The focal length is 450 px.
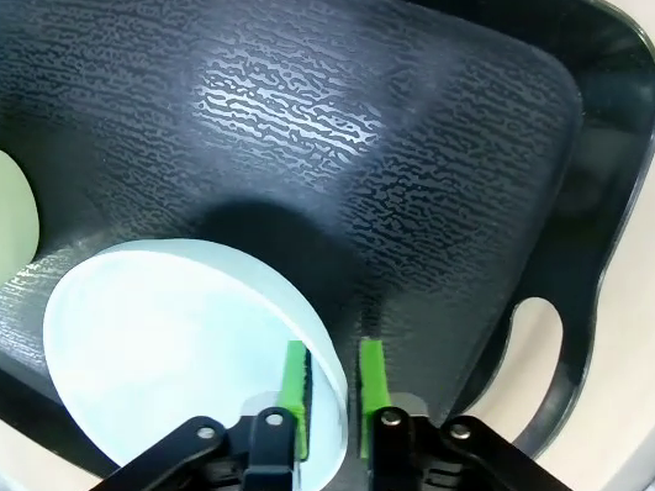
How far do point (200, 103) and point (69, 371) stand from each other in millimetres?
112

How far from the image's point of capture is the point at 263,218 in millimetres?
167

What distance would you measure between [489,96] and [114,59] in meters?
0.140

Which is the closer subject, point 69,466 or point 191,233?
point 191,233

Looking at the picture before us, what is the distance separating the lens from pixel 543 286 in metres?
0.150

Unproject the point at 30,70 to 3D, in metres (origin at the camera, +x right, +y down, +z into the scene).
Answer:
(-0.132, -0.077, 0.157)

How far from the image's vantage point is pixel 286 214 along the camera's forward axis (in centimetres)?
16.4

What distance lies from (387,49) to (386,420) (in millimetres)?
112

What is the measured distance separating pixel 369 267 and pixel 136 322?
9.2cm

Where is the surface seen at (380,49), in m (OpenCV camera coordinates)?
(0.017, -0.064, 0.137)

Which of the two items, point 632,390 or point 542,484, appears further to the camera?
point 632,390

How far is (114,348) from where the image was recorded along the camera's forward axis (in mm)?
158

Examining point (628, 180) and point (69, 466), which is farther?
point (69, 466)

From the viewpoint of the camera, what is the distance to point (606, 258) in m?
0.126

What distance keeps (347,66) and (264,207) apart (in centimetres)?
6.0

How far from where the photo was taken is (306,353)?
13.2 centimetres

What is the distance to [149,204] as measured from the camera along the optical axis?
17.2cm

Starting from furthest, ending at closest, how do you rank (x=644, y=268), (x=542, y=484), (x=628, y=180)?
(x=644, y=268), (x=628, y=180), (x=542, y=484)

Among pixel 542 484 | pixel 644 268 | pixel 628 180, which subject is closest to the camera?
pixel 542 484

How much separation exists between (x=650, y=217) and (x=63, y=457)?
32.8 centimetres

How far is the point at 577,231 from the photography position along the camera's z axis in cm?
13.7

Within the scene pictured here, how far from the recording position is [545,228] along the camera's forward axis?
0.149 meters

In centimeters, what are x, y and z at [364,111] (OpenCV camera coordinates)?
(1.2, -4.5, 14.6)
